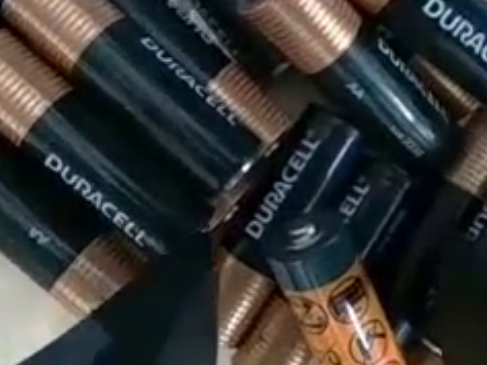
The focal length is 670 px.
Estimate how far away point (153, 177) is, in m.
0.111
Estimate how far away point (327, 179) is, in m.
0.110
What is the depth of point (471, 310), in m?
0.088
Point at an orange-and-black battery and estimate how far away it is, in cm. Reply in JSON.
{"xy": [321, 273], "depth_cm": 10.2}
